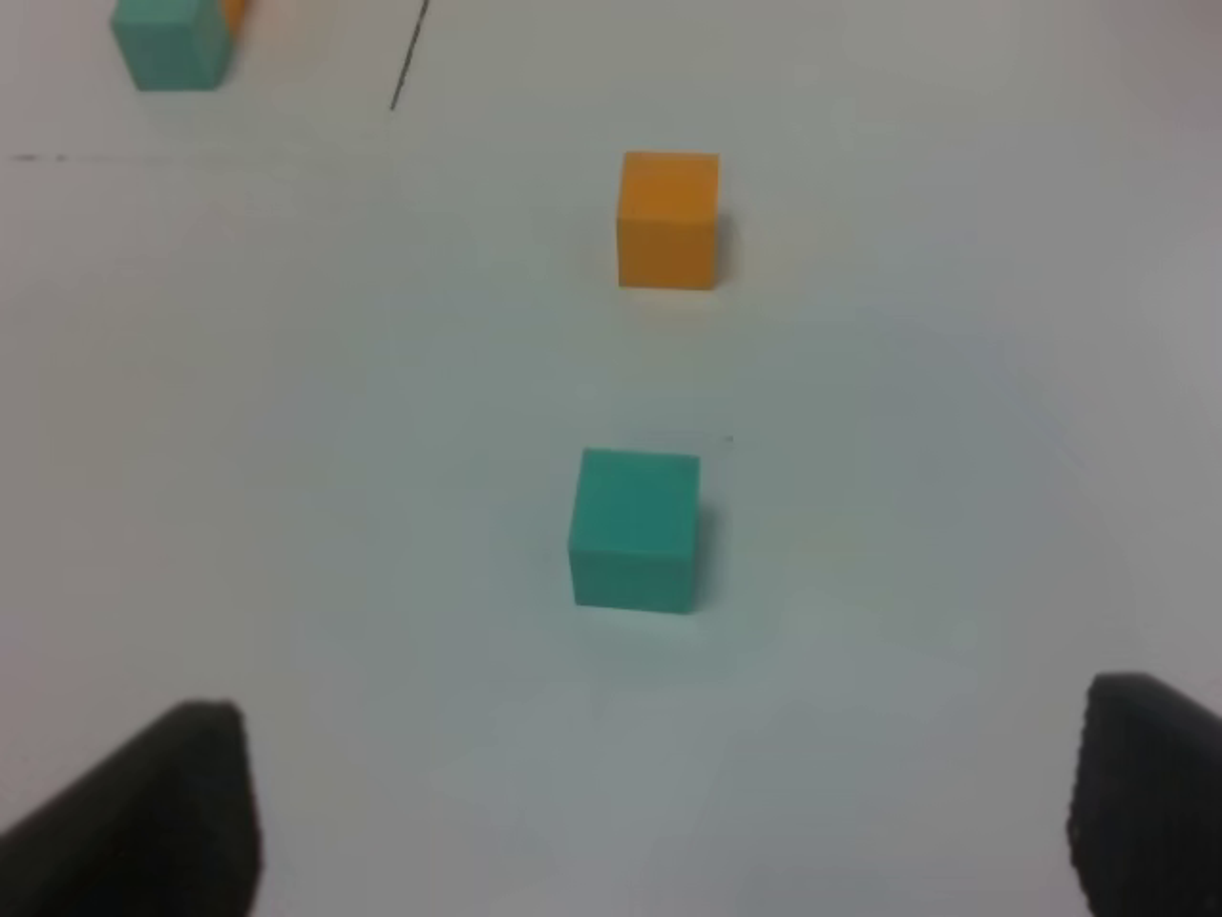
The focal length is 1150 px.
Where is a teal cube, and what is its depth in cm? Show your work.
Position in the image: (634, 530)
Endpoints: (630, 608), (638, 451)
Apparent span = sqrt((638 - 630)^2 + (608 - 451)^2) = 157 px
Actual span: about 5.3 cm
Distance = focal length * actual span / apparent span = 1150 * 5.3 / 157 = 38.8 cm
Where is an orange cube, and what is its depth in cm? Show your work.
Position in the image: (669, 218)
Endpoints: (666, 287), (669, 153)
Apparent span = sqrt((669 - 666)^2 + (287 - 153)^2) = 134 px
Actual span: about 5.4 cm
Distance = focal length * actual span / apparent span = 1150 * 5.4 / 134 = 46.3 cm
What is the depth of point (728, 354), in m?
0.463
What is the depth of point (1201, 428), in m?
0.428
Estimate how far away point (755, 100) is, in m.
0.564
